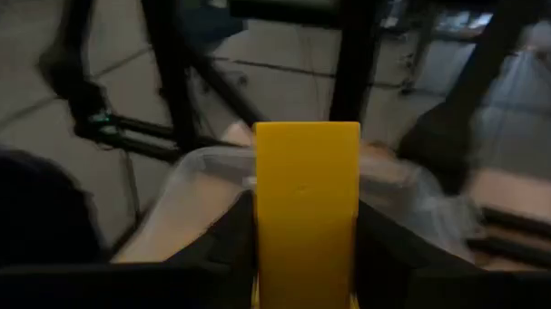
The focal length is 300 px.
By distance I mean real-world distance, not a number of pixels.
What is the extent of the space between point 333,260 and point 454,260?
3.4 centimetres

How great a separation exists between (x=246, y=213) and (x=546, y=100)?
2863 mm

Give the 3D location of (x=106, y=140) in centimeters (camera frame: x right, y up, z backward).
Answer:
(-33.3, 2.9, -57.5)

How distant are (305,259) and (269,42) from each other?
2969mm

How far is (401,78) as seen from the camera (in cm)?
234.4

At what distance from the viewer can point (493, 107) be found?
2.052 meters

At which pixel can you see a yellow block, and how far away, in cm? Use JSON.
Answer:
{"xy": [307, 211], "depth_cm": 8.6}

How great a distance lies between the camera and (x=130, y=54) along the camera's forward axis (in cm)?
255.0

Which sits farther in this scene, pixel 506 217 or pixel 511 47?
pixel 506 217

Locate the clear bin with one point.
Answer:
[209,170]

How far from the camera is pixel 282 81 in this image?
2.218 metres

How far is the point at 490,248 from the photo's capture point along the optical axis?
0.381m

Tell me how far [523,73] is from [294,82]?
1.979 metres

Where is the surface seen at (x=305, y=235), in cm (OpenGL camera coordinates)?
(0.9, -2.4, -8.7)

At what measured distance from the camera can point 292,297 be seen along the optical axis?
0.089 meters

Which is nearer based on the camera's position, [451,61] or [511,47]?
[511,47]

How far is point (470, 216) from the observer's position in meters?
0.398

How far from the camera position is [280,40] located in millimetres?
2862

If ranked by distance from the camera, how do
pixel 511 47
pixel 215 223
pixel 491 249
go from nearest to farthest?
pixel 215 223
pixel 511 47
pixel 491 249
